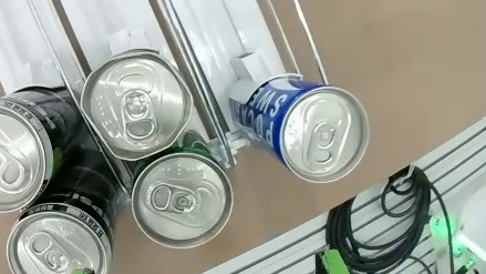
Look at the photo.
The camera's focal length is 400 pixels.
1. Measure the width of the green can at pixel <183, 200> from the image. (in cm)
5.0 centimeters.
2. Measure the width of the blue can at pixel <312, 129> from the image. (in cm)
4.4 centimeters.
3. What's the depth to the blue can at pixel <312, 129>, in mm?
202 millimeters.
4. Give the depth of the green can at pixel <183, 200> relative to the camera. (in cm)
19.8 centimeters.
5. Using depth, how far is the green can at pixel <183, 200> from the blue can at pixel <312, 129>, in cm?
7.5 centimeters.
